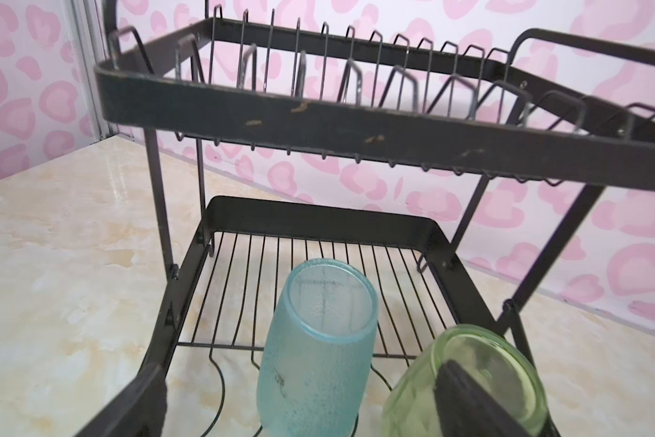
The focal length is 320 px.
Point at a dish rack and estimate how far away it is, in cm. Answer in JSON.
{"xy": [411, 128], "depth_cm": 11.9}
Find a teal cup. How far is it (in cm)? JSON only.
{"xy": [316, 358], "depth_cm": 17.5}
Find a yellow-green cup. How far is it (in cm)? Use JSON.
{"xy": [411, 407], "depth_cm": 20.7}
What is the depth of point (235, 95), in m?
0.11
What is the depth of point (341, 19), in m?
0.42
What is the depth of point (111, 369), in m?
0.28
